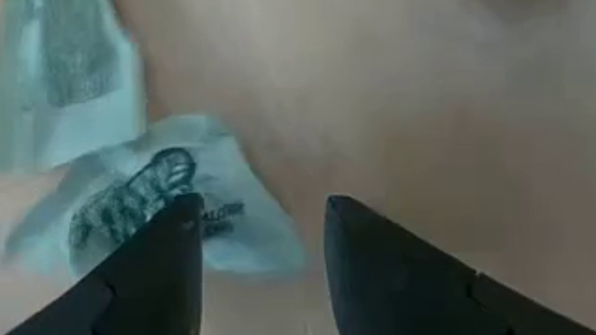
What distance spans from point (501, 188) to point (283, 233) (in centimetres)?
3.8

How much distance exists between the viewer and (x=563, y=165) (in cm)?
10.6

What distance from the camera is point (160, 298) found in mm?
69

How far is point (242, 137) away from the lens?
0.383 feet

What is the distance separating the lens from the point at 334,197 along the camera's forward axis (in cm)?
11.0

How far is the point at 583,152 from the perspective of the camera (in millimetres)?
106

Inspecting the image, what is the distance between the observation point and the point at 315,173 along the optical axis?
0.114 m

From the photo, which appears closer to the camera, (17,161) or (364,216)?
(364,216)

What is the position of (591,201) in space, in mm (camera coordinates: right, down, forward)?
(46, 5, 106)

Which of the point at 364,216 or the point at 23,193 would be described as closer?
the point at 364,216

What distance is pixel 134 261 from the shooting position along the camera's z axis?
3.06 inches

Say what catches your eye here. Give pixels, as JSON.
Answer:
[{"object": "crumpled wrapper", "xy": [169, 195]}]

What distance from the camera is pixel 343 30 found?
4.42 inches

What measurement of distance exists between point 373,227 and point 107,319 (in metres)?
0.045

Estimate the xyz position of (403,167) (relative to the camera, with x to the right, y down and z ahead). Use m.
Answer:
(0.018, 0.000, 0.111)

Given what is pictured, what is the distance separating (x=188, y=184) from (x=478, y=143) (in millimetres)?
52
